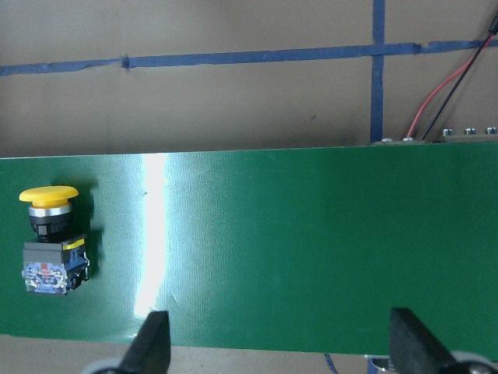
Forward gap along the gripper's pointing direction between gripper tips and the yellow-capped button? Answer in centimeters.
12.1
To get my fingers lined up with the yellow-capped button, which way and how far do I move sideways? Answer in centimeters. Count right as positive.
-16.5
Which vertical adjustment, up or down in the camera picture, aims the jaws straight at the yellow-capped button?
up
